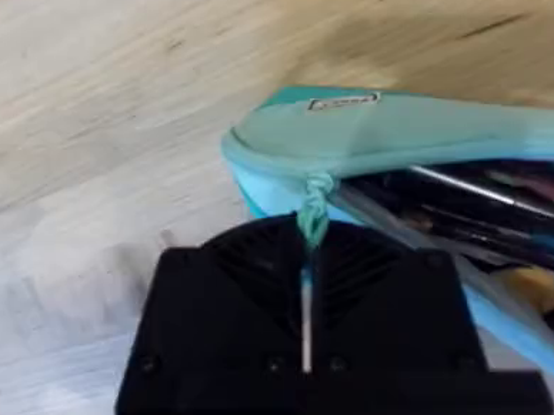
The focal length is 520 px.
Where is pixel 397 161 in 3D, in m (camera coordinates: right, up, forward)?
(0.046, 0.017, 0.196)

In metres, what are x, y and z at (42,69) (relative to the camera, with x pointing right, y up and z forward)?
(-0.146, 0.087, 0.329)

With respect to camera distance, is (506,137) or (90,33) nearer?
(506,137)

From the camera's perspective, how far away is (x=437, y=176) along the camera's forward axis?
233 mm

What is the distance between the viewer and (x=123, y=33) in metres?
0.31

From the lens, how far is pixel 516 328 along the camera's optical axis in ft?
0.68

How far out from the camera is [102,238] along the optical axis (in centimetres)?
33.5

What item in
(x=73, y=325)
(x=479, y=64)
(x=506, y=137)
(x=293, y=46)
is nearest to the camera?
(x=506, y=137)

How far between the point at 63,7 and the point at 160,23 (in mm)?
65

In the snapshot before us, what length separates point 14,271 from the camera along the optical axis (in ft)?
1.17

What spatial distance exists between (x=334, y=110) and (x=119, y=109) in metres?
0.15

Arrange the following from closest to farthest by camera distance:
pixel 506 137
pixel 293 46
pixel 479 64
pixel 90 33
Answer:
pixel 506 137 < pixel 479 64 < pixel 293 46 < pixel 90 33

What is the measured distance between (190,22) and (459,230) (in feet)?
0.62

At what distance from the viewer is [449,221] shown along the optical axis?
0.791 feet

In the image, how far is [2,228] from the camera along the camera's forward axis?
1.158 feet

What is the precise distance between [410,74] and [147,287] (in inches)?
7.97

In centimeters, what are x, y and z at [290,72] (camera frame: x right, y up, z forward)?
(0.8, 7.6, 29.0)

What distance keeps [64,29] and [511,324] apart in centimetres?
29.5

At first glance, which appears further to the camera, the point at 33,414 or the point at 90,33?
the point at 33,414

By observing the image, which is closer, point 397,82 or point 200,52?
point 397,82

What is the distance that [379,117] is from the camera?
0.21 meters

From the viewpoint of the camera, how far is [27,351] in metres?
0.36

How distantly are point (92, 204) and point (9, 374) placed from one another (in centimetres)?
13.6
